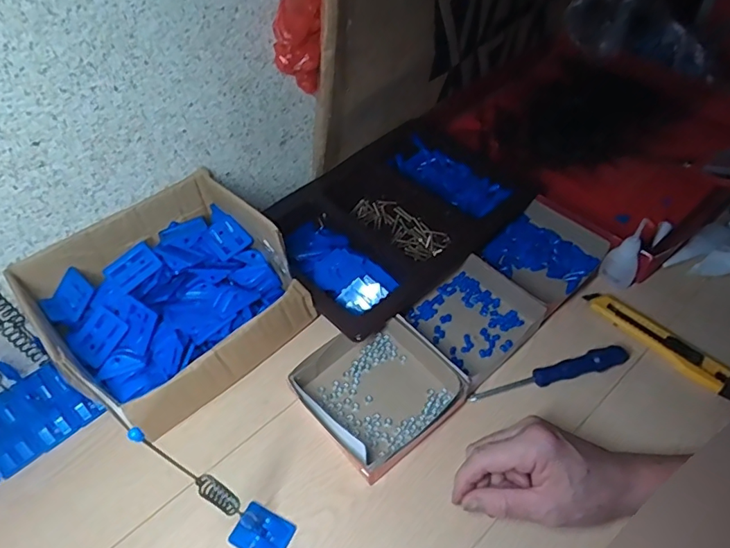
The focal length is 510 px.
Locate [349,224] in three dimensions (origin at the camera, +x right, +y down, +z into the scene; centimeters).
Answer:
(-1.7, -5.6, 58.5)

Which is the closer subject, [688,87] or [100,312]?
[100,312]

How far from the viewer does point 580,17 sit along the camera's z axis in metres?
0.749

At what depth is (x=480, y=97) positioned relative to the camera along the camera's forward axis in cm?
72.6

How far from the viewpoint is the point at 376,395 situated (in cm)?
49.0

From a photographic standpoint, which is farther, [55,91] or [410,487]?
[410,487]

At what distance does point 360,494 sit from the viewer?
433mm

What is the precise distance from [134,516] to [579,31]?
0.834 meters

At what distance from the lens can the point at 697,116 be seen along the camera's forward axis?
28.30 inches

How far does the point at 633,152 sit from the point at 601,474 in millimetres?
590

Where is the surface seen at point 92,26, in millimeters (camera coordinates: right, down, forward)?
(-199, -181, 376)

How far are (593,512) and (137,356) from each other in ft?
1.274

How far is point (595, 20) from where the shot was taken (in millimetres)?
750

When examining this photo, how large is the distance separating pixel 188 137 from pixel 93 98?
0.305ft

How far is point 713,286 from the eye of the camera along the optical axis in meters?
0.575

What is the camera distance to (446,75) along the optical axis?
67.9cm

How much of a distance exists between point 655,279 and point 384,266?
312 mm

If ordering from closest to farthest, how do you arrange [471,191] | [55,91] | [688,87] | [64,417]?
[55,91] < [64,417] < [471,191] < [688,87]

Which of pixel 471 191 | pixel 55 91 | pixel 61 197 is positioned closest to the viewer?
pixel 55 91

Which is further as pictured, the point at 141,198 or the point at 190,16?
the point at 141,198

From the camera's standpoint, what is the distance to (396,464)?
17.39 inches

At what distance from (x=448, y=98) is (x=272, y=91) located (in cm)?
28.8

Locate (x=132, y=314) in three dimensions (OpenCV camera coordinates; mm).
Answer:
(-204, 35, 450)
